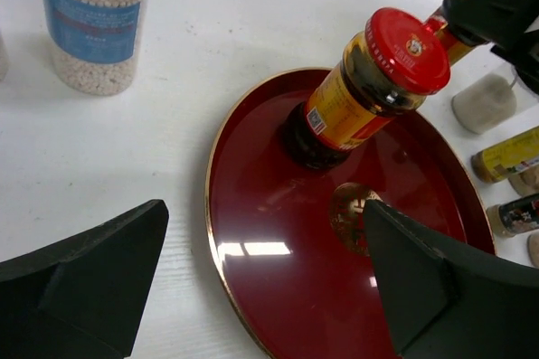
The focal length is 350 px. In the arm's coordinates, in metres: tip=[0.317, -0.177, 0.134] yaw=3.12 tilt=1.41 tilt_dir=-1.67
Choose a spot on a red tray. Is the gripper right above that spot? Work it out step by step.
Red tray: at (292, 260)
Where the gripper would land: (191, 269)
Gap right in the image ≈ 0.077 m
Gap up in the image ≈ 0.014 m
Image right, in the arm's axes = (cos(yaw), sin(yaw)) = (cos(3.12), sin(3.12)) = (-1.000, 0.022)
Image up, in the arm's axes = (-sin(yaw), cos(yaw)) = (-0.022, -1.000)
Move = gap right * image right + gap up * image up = 0.077 * (-1.000, 0.022) + 0.014 * (-0.022, -1.000) = (-0.077, -0.012) m
Goal = tip + move = (0.317, -0.177) + (-0.077, -0.012) = (0.240, -0.189) m
Distance to move = sqrt((-0.077)^2 + (-0.012)^2) = 0.078 m
Lined up (within 0.02 m)? 0.078 >= 0.02, so no
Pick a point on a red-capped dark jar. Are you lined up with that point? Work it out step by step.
Red-capped dark jar: at (394, 64)
Where the gripper would land: (191, 269)
Gap right in the image ≈ 0.074 m
Gap up in the image ≈ 0.098 m
Image right, in the arm's axes = (cos(yaw), sin(yaw)) = (cos(3.12), sin(3.12)) = (-1.000, 0.022)
Image up, in the arm's axes = (-sin(yaw), cos(yaw)) = (-0.022, -1.000)
Move = gap right * image right + gap up * image up = 0.074 * (-1.000, 0.022) + 0.098 * (-0.022, -1.000) = (-0.076, -0.096) m
Goal = tip + move = (0.317, -0.177) + (-0.076, -0.096) = (0.241, -0.273) m
Distance to move = sqrt((-0.076)^2 + (-0.096)^2) = 0.122 m
Lined up (within 0.02 m)? 0.122 >= 0.02, so no
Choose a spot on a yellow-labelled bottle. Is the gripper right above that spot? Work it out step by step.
Yellow-labelled bottle: at (535, 146)
Where the gripper would land: (191, 269)
Gap right in the image ≈ 0.338 m
Gap up in the image ≈ 0.148 m
Image right, in the arm's axes = (cos(yaw), sin(yaw)) = (cos(3.12), sin(3.12)) = (-1.000, 0.022)
Image up, in the arm's axes = (-sin(yaw), cos(yaw)) = (-0.022, -1.000)
Move = gap right * image right + gap up * image up = 0.338 * (-1.000, 0.022) + 0.148 * (-0.022, -1.000) = (-0.341, -0.141) m
Goal = tip + move = (0.317, -0.177) + (-0.341, -0.141) = (-0.024, -0.318) m
Distance to move = sqrt((-0.341)^2 + (-0.141)^2) = 0.369 m
Lined up (within 0.02 m)? 0.369 >= 0.02, so no
